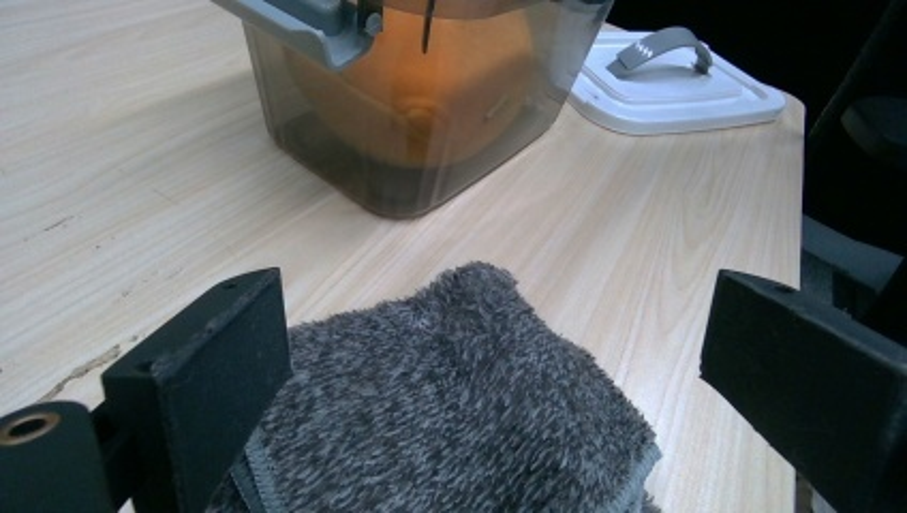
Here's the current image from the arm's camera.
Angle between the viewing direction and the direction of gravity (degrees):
44°
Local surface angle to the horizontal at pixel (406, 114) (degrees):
86°
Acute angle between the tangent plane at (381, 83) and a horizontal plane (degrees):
86°
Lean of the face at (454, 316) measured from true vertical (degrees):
32°
